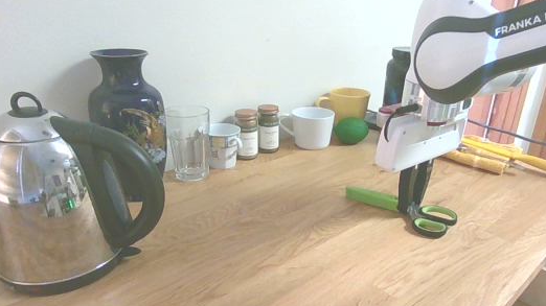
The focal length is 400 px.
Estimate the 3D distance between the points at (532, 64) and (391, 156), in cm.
22.7
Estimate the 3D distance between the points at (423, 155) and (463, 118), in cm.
10.9
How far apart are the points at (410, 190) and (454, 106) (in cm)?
15.6
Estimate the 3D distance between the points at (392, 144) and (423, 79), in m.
0.124
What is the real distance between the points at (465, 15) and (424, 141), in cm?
18.8
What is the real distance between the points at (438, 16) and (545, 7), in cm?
18.0
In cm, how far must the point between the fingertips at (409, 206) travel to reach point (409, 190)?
4.8
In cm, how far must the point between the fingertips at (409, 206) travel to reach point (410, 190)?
4.9
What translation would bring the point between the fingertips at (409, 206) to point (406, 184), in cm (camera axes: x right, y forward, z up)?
-1.4, -3.7, 4.0
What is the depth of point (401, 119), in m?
0.590
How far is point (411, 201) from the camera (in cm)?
68.8
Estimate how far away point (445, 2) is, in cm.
53.9
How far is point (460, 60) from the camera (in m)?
0.443
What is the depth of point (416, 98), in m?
0.599
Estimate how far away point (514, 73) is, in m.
0.491
